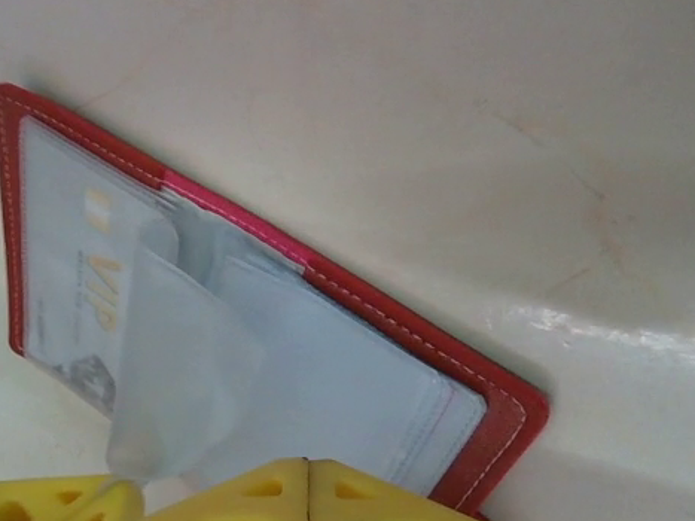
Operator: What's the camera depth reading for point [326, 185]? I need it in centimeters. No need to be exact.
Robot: 12 centimeters
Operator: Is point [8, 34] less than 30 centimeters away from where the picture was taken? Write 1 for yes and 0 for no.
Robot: 1
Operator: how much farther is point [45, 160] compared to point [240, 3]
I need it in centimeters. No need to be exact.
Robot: 4 centimeters
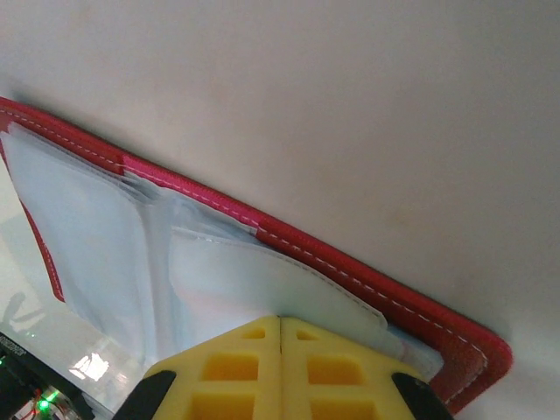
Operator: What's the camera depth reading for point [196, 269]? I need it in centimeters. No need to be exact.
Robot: 10 centimeters
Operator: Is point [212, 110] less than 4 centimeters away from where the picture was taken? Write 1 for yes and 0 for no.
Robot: 0
